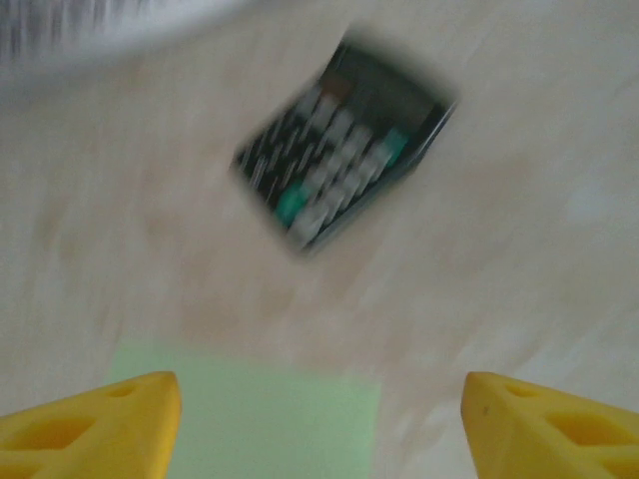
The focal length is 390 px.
Of the spot at (386, 374) and the spot at (117, 362), the one nearer the lens is the spot at (386, 374).
From where the picture was taken, the spot at (492, 183) is about 25.9 centimeters away.
From where the picture was taken, the spot at (161, 81) is about 42.7 centimeters away.
The distance from the camera to the spot at (565, 397) is 7.5 centimeters.
